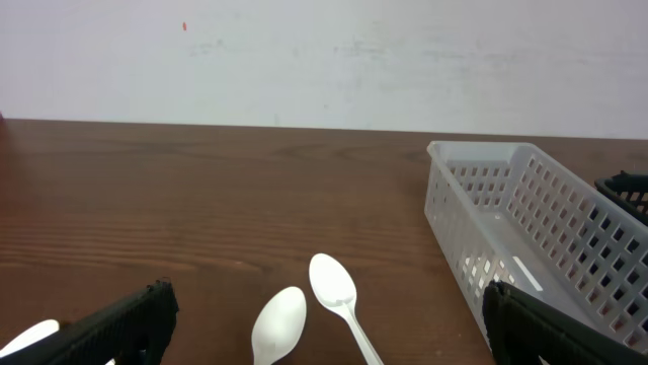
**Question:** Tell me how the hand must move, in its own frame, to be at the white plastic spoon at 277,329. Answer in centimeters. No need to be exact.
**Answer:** 4 cm to the left, then 14 cm down, then 11 cm forward

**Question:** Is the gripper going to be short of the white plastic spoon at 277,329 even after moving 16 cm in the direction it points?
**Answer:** no

